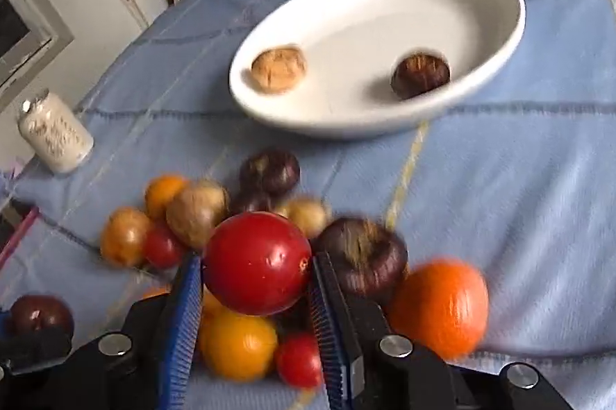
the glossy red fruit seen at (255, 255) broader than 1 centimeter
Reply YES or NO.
YES
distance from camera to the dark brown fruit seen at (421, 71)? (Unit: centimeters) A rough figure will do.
Approximately 26 centimeters
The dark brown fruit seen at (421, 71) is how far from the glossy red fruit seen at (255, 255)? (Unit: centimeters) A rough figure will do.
Approximately 20 centimeters
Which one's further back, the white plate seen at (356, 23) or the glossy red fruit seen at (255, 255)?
The white plate
